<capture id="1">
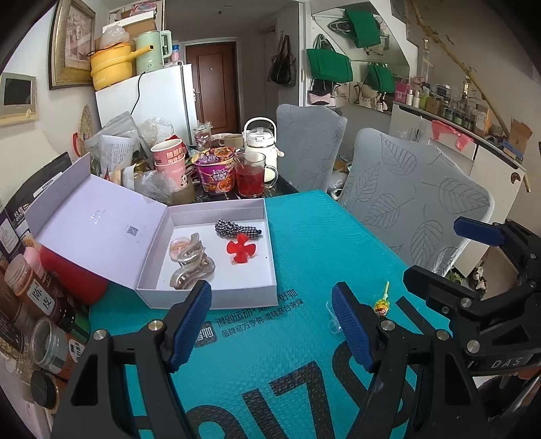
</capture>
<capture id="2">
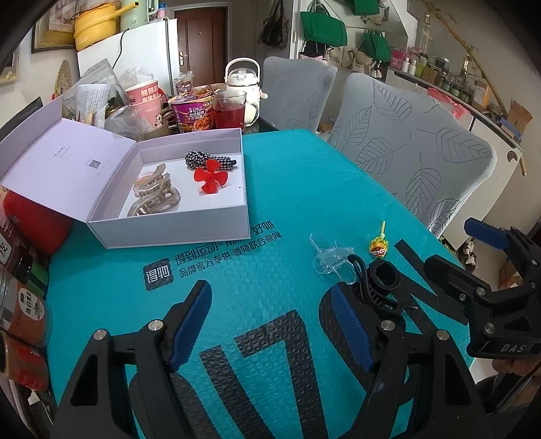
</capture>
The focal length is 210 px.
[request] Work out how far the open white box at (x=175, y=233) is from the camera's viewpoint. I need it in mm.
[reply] 236 mm
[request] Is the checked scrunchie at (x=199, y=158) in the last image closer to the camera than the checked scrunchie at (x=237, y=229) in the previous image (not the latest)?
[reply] Yes
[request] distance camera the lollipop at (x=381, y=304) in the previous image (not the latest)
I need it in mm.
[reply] 274 mm
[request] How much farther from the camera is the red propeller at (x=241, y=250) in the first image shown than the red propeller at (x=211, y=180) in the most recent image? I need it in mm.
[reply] 64 mm
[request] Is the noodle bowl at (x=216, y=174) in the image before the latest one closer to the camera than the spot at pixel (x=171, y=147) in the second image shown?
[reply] No
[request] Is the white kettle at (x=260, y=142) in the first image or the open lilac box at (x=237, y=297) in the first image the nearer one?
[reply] The open lilac box
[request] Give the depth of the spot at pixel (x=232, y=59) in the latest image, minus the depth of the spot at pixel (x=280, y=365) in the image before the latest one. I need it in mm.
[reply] 2424 mm
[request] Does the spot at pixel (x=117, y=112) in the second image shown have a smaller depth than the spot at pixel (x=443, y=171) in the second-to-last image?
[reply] Yes
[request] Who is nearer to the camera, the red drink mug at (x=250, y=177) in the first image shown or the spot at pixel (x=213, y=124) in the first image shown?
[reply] The red drink mug at (x=250, y=177) in the first image shown
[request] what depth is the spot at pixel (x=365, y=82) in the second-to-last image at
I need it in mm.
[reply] 1735 mm
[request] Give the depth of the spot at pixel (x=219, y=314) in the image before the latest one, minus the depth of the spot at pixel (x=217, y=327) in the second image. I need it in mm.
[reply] 111 mm
